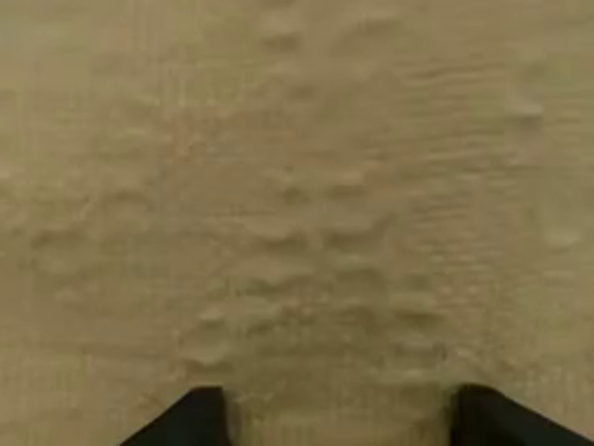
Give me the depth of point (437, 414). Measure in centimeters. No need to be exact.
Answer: 11 cm
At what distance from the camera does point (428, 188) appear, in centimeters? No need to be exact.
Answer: 13 cm
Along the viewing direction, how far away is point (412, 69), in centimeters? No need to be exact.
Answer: 14 cm
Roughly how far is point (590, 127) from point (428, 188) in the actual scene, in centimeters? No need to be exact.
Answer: 3 cm
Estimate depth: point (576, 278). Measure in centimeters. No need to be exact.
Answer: 13 cm
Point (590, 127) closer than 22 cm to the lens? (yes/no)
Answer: Yes
